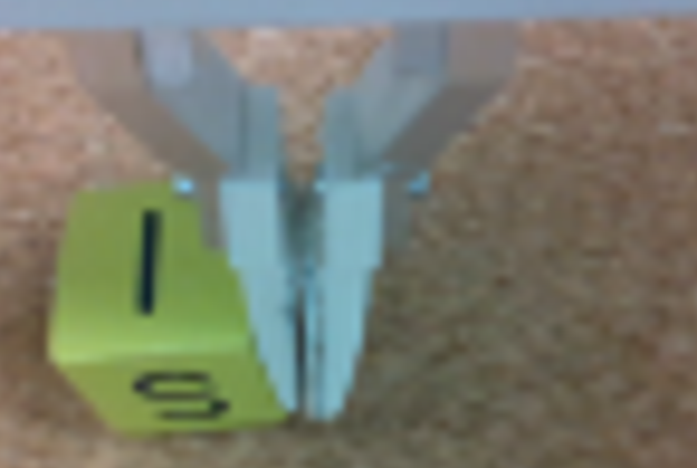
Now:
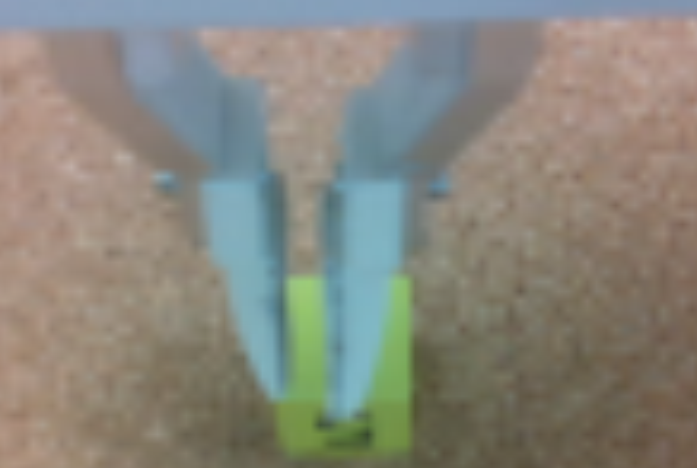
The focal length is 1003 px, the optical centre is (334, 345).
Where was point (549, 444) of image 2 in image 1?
[350, 429]
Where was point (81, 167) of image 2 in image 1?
out of view
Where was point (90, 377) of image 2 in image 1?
out of view
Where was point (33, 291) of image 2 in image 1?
out of view
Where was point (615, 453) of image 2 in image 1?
[438, 441]
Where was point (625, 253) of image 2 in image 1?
[465, 177]
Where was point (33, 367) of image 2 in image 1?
out of view
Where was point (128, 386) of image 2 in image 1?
out of view
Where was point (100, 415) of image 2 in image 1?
out of view
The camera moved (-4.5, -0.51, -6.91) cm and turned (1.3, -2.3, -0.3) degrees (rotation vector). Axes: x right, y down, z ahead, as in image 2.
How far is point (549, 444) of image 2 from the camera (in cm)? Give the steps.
In image 1: (350, 429)
Lens distortion: small
Corrected for the turn = (350, 429) rotated by (-1.3, 2.3, 0.3) degrees = (390, 452)
Disparity in x = 390 - 549 = -159 px
Pixels from centre = 390 - 334 = 56 px
Depth = (focal length × move right - pixels from centre × move ahead) / disparity = (1003 × (-4.5) - 56 × (-6.91)) / (-159) = (-4513.5 - (-386.96)) / (-159) = -4126.54 / (-159) = 26.0 cm
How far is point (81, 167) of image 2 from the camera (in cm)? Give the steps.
In image 1: out of view, so can't triangulate
Depth ≈ 31.2 cm
